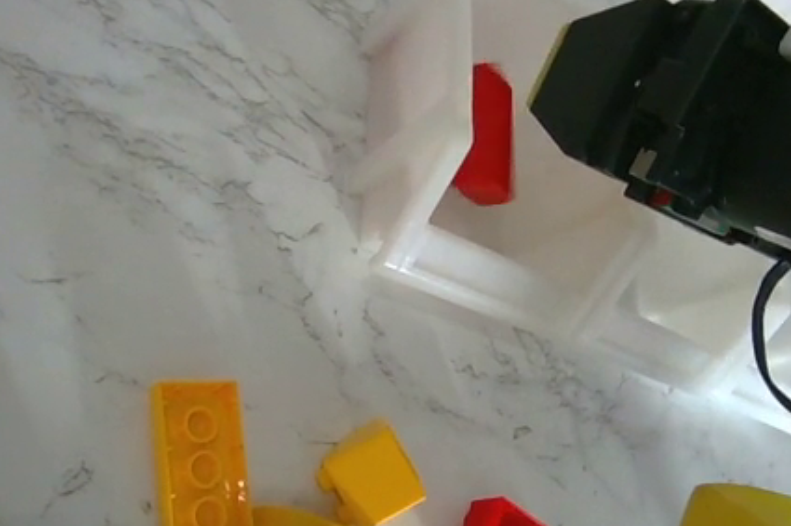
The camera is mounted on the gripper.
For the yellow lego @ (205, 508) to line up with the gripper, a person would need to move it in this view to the right.
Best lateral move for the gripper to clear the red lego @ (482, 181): left.
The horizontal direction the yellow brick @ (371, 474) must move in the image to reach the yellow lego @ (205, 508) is left.
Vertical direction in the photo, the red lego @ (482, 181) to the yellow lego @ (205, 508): down.
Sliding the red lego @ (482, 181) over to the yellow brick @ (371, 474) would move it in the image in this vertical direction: down.
